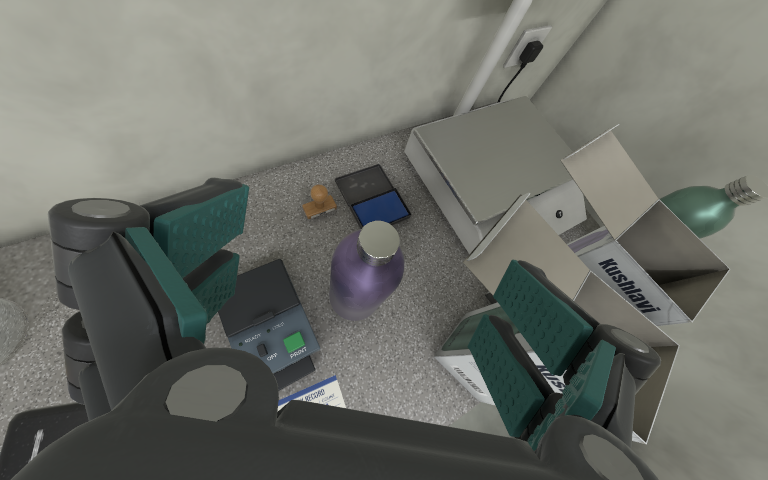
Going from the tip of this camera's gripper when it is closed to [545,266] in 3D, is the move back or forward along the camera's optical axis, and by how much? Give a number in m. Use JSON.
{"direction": "forward", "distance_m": 0.152}

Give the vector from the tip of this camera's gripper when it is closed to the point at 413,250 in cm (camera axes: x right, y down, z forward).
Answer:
(6.5, 0.5, 46.1)

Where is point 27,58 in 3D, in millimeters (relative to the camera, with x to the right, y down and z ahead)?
(-357, -182, 290)

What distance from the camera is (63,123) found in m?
0.354

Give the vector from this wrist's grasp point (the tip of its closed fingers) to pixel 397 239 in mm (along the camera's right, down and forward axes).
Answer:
(19, -16, 163)

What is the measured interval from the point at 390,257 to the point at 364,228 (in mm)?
39

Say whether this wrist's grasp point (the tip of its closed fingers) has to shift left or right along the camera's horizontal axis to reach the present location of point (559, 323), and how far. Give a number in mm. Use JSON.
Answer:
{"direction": "right", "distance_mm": 62}

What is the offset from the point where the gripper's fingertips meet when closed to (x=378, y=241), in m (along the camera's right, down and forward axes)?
(0.000, -0.014, 0.158)

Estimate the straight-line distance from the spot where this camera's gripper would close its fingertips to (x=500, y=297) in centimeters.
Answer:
5.7

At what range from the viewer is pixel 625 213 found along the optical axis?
334 mm

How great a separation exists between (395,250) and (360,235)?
1.48 inches

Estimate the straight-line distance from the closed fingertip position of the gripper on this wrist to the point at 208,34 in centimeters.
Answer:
39.7

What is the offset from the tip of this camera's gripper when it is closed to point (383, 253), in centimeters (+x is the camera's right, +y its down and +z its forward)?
(0.5, -0.3, 15.4)

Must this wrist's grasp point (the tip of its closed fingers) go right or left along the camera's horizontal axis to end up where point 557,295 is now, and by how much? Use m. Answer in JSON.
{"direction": "right", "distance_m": 0.066}

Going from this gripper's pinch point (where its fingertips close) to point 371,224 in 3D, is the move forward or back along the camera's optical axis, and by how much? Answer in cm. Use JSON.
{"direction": "forward", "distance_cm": 16.4}

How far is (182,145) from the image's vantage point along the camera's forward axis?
1.507 ft

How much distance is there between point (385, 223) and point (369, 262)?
43mm

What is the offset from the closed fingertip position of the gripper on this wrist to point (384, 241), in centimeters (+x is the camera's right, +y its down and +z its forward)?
(0.6, -1.4, 15.9)

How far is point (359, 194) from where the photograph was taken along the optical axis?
0.613 meters

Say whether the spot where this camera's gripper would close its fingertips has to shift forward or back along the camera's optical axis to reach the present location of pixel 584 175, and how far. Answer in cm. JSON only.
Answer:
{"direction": "forward", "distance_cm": 20.2}
